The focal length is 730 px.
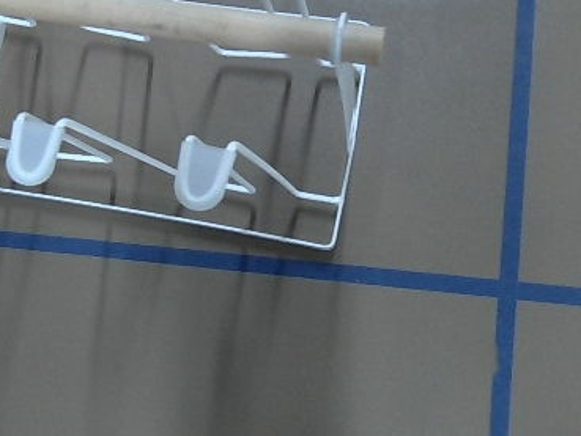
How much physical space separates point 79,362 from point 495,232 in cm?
24.7

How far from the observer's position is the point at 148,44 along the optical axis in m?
0.435

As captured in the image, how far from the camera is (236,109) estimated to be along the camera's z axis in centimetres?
42.6

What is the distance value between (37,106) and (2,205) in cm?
6.4

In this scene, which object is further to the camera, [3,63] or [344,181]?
[3,63]

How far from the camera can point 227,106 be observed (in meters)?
0.427

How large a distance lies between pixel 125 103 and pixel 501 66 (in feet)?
0.722

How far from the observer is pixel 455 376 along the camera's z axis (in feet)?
1.316

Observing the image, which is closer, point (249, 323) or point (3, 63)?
point (249, 323)

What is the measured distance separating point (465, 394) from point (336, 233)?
110mm

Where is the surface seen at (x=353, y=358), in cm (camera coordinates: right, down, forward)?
(3.5, 7.7, 40.7)

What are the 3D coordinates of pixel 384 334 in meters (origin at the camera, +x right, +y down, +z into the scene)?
(0.052, 0.064, 0.406)

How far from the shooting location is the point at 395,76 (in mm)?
420

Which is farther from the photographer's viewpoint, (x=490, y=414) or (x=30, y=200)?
(x=30, y=200)

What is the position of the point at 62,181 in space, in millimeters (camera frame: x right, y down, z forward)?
(-137, -22, 431)

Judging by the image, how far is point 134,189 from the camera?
0.427 metres

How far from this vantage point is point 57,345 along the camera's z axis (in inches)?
16.62

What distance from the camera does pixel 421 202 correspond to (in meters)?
0.411

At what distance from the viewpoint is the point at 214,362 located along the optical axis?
0.413 metres

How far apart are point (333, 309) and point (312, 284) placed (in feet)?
0.059

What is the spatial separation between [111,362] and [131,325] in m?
0.025
